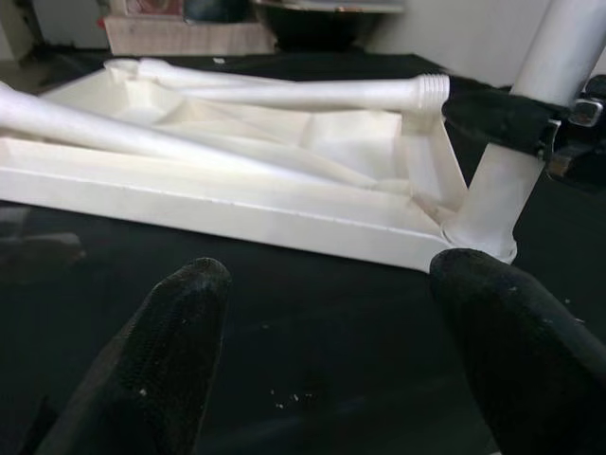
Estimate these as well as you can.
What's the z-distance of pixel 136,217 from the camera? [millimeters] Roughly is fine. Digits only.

328

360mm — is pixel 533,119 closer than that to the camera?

Yes.

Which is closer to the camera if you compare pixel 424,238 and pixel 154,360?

pixel 154,360

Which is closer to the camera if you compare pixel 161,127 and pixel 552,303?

pixel 552,303

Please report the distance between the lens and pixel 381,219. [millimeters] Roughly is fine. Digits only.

313

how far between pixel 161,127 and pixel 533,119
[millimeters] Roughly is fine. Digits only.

351

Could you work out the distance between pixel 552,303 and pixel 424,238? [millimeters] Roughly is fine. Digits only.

222

